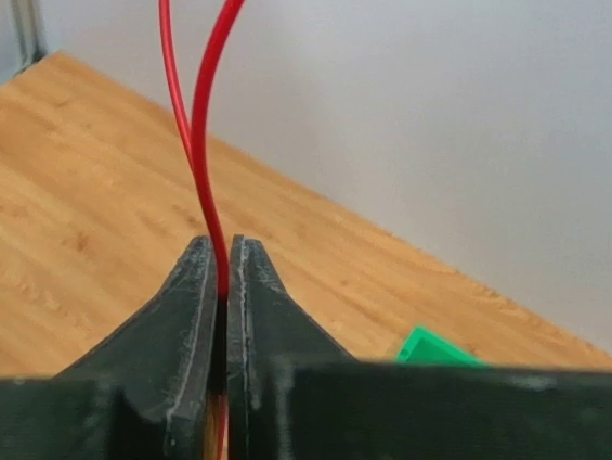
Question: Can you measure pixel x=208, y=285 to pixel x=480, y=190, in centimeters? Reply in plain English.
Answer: About 66.2 centimeters, straight-line.

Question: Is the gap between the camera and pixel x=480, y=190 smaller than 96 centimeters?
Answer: yes

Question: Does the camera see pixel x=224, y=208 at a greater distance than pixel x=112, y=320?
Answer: yes

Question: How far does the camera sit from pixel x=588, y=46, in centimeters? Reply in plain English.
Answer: Estimated at 59.0 centimeters.

